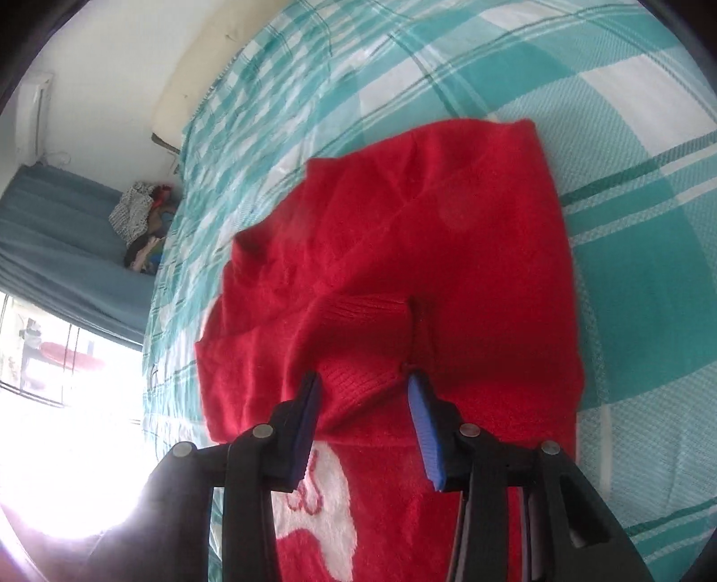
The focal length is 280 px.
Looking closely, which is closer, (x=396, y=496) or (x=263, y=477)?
(x=263, y=477)

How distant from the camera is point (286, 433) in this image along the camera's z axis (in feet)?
0.258

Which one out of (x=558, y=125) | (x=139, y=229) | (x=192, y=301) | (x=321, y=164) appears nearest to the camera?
(x=558, y=125)

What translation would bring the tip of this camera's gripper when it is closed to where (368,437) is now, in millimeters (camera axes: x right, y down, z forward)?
(2, 29, 0)

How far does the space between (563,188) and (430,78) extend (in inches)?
6.17

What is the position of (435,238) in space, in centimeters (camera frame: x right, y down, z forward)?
(3.4, -3.2, 12.1)

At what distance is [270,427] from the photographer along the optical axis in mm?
78

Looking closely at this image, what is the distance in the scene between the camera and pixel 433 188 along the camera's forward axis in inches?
5.01

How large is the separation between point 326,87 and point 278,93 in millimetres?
398

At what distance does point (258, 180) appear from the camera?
35.7 cm

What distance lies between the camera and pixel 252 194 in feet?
1.152

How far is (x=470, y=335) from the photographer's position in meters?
0.107

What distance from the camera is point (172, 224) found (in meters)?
1.082

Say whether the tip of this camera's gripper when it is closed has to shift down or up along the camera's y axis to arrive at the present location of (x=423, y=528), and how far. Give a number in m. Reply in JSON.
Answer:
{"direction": "down", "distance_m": 0.071}

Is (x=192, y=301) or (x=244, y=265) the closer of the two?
(x=244, y=265)

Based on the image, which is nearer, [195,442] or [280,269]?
[280,269]

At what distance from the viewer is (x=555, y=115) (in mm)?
92

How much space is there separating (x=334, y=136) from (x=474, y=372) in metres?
0.250

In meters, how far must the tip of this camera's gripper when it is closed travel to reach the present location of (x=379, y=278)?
0.053

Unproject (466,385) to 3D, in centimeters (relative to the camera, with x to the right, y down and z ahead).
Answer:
(4.4, 3.2, 10.7)

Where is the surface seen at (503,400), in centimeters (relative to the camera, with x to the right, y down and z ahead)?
(5.6, 3.7, 9.5)

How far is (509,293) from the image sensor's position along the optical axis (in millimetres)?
99

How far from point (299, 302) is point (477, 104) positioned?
7.35 inches

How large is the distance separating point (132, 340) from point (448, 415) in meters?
2.127

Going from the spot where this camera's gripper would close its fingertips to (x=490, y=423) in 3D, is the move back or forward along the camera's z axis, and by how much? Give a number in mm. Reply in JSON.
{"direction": "back", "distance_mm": 33}

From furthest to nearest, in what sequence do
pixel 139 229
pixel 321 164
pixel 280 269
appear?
pixel 139 229 > pixel 280 269 > pixel 321 164

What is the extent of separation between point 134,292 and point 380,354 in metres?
2.031
